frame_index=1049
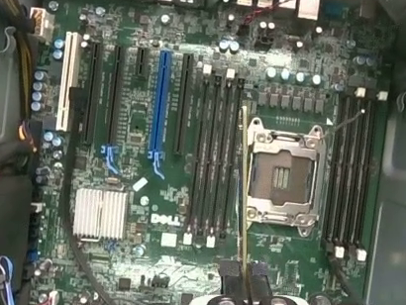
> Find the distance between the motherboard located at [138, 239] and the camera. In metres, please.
0.359 meters or so.
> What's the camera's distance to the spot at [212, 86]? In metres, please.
About 0.352 meters.
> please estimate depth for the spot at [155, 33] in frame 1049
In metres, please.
The depth is 0.356 meters.
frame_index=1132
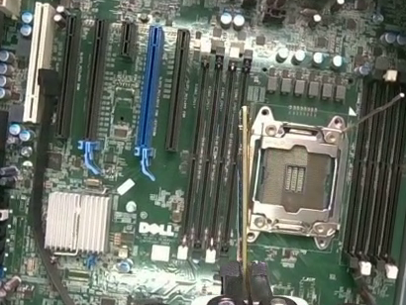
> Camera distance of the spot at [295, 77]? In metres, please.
That's 0.293 meters.
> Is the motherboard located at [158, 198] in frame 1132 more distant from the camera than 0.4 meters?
No.
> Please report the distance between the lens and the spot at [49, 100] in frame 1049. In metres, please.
0.359 meters or so.
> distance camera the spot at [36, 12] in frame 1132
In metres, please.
Close to 0.283 meters.
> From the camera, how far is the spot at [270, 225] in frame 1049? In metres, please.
Somewhere near 0.357 meters.
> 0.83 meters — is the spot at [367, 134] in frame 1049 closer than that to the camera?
Yes.
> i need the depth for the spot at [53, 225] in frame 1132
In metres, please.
Close to 0.293 meters.
